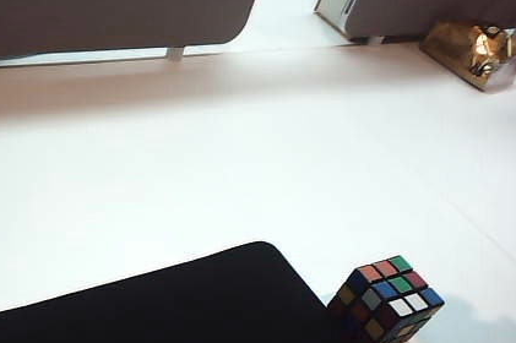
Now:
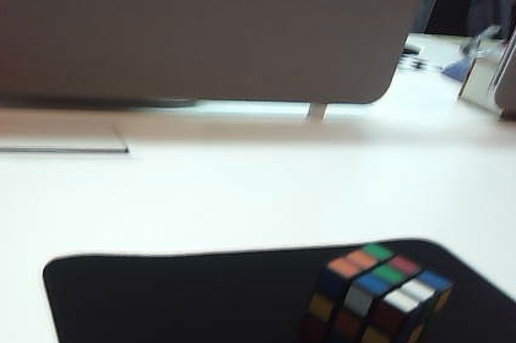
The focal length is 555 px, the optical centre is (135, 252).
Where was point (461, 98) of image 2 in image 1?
[317, 13]
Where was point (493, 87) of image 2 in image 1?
[345, 13]
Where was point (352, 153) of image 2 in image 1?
[205, 117]
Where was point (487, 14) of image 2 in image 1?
out of view
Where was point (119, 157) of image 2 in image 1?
out of view
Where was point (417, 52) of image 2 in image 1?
out of view
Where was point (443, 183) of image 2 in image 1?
[285, 151]
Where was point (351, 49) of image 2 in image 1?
out of view
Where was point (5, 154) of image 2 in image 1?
out of view
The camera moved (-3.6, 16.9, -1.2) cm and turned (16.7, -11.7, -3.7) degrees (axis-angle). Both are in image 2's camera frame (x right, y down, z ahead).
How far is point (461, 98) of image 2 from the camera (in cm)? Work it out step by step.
Same point in image 1: (317, 13)
Lens distortion: small
With the camera's turn undone = (317, 13) rotated by (-16.7, 11.7, 3.7) degrees = (444, 191)
Shift in y = 191 - 98 = 93 px
Pixels from centre = 191 - 252 = -61 px
Depth = (focal length * move down - pixels from centre * move ahead) / shift = (555 * 16.9 - (-61) * (-1.2)) / 93 = (9379.5 - 73.2) / 93 = 9306.3 / 93 = 100.1 cm
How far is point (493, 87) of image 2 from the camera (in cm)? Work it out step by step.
Same point in image 1: (345, 13)
Lens distortion: small
With the camera's turn undone = (345, 13) rotated by (-16.7, 11.7, 3.7) degrees = (475, 191)
Shift in y = 191 - 87 = 104 px
Pixels from centre = 191 - 252 = -61 px
Depth = (focal length * move down - pixels from centre * move ahead) / shift = (555 * 16.9 - (-61) * (-1.2)) / 104 = (9379.5 - 73.2) / 104 = 9306.3 / 104 = 89.5 cm
